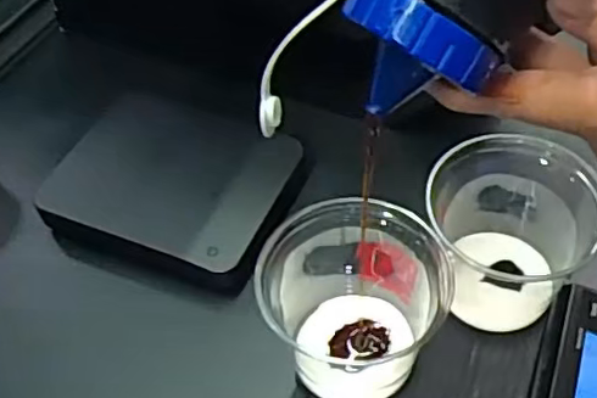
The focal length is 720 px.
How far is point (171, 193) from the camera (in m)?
0.498
